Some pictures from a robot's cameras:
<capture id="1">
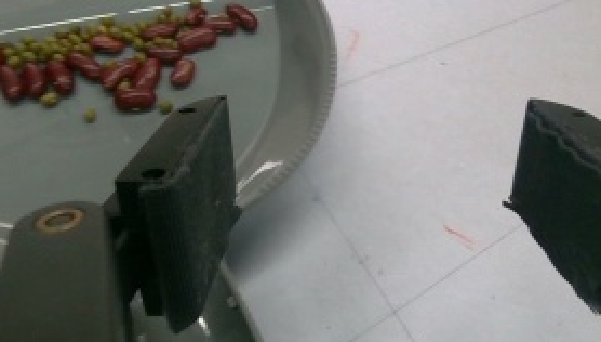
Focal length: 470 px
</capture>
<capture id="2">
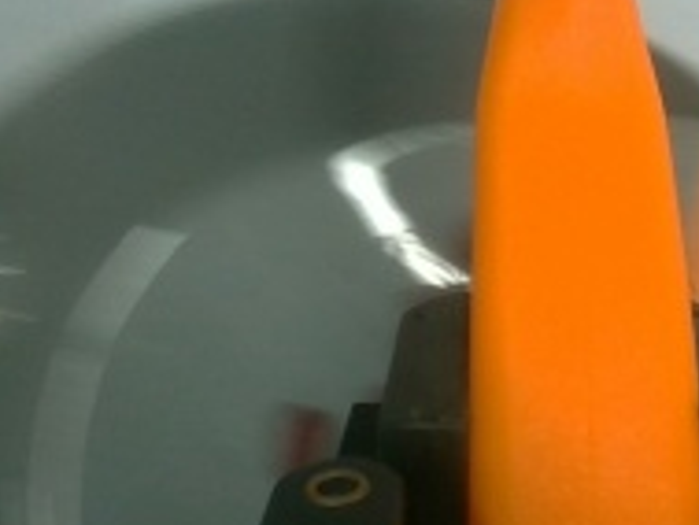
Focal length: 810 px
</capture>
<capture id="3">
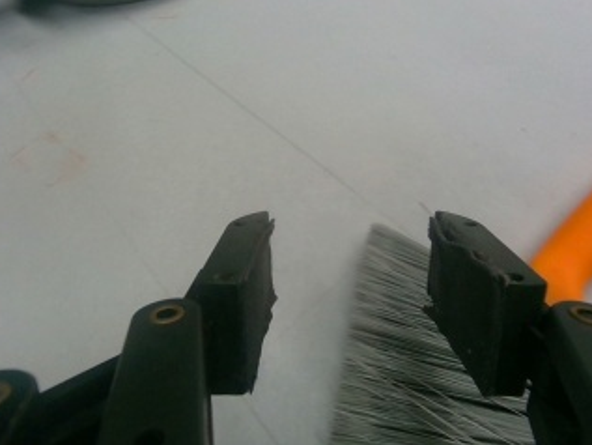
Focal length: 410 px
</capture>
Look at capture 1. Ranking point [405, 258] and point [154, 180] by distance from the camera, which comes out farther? point [405, 258]
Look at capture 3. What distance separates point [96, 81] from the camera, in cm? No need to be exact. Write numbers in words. twenty-seven centimetres
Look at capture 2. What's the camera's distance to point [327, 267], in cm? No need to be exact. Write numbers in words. eighteen centimetres
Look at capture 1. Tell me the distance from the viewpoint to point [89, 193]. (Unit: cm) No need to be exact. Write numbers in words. seventeen centimetres
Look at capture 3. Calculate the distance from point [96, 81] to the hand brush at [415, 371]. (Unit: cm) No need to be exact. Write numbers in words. twenty-six centimetres
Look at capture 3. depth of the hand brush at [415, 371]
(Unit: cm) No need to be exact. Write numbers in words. fourteen centimetres
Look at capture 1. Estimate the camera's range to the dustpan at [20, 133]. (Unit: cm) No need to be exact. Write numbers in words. seventeen centimetres
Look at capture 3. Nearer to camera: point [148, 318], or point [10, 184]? point [148, 318]
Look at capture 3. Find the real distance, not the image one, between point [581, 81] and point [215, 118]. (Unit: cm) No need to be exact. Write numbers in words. twenty centimetres
